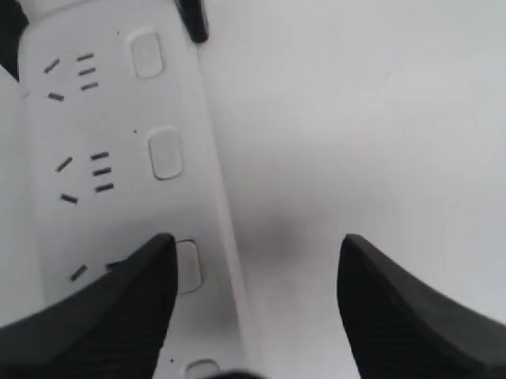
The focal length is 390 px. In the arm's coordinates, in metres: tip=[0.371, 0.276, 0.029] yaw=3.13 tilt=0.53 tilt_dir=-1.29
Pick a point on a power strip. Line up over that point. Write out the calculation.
Power strip: pixel (125, 167)
Where the gripper would land: (270, 269)
Error right in the image ≈ -0.052 m
Error up in the image ≈ 0.038 m
Image right, in the arm's axes = (cos(yaw), sin(yaw)) = (cos(3.13), sin(3.13)) = (-1.000, 0.012)
Image up, in the arm's axes = (-sin(yaw), cos(yaw)) = (-0.012, -1.000)
Move = error right × image right + error up × image up = -0.052 × (-1.000, 0.012) + 0.038 × (-0.012, -1.000) = (0.052, -0.039) m
Goal = tip + move = (0.371, 0.276) + (0.052, -0.039) = (0.423, 0.237) m
Length of the move = √(0.052² + (-0.039)²) = 0.065 m
Lined up before moving (within 0.02 m)? 0.065 ≥ 0.02, so no
